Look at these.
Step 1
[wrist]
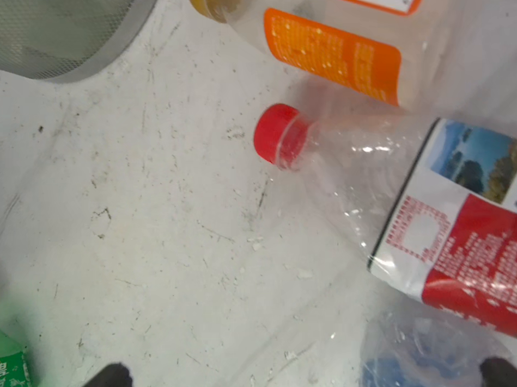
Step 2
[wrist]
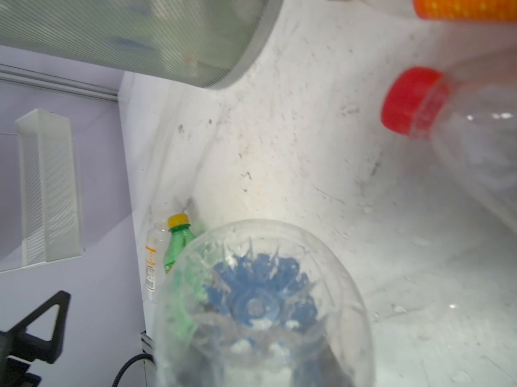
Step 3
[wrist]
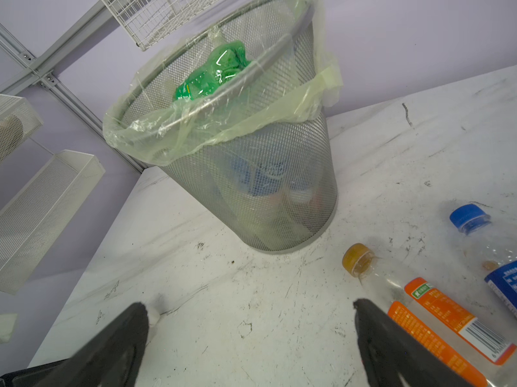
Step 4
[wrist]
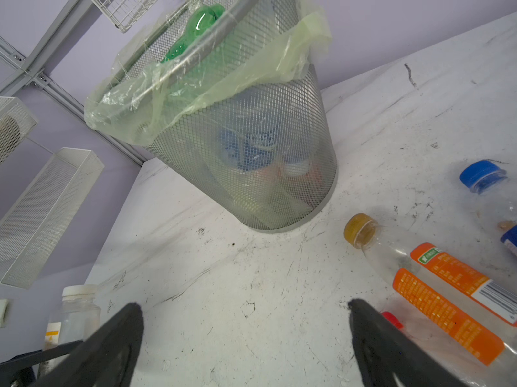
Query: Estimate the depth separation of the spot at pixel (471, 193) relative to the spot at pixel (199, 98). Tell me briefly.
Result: By about 122 millimetres.
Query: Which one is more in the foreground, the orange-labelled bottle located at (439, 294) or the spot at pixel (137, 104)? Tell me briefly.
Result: The spot at pixel (137, 104), it seems.
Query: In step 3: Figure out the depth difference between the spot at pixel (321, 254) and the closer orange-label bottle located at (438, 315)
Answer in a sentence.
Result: The gap is 140 millimetres.
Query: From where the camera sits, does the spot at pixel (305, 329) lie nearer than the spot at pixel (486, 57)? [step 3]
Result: yes
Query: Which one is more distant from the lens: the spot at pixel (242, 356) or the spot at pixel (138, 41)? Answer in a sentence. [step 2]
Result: That would be the spot at pixel (138, 41).
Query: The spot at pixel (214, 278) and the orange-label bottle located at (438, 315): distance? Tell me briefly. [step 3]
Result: Close to 321 millimetres.
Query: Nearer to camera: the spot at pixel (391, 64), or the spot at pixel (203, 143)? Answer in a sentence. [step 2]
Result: The spot at pixel (391, 64) is closer to the camera.
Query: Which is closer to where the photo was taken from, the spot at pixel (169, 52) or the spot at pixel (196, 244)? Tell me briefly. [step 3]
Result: Should be the spot at pixel (169, 52).
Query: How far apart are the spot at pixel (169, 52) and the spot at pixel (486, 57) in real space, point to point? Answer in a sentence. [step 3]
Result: It's about 571 millimetres.
